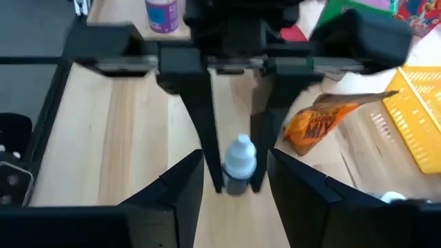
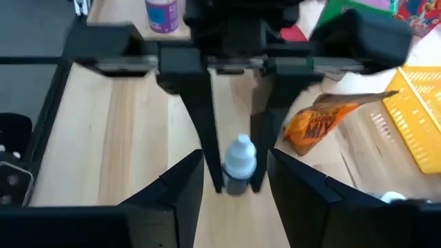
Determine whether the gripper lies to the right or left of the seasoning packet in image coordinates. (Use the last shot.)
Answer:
left
